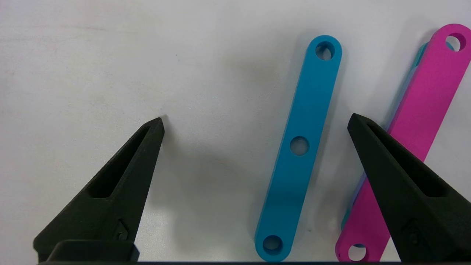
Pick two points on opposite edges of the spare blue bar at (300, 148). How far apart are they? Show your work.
True size ≈ 1.8 cm
Endpoints: (280, 143), (316, 153)
Apparent size = √((316 − 280)² + (153 − 143)²) = 37 px
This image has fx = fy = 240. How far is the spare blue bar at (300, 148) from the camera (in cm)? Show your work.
Distance from the camera = focal length × true size ÷ apparent size = 240 × 1.8 ÷ 37 = 11.7 cm
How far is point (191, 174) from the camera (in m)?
0.127
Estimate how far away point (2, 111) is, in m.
0.131
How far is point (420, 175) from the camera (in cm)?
8.5
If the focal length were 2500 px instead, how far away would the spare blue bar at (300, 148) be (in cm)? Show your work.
Distance from the camera = focal length × true size ÷ apparent size = 2500 × 1.8 ÷ 37 = 121.6 cm
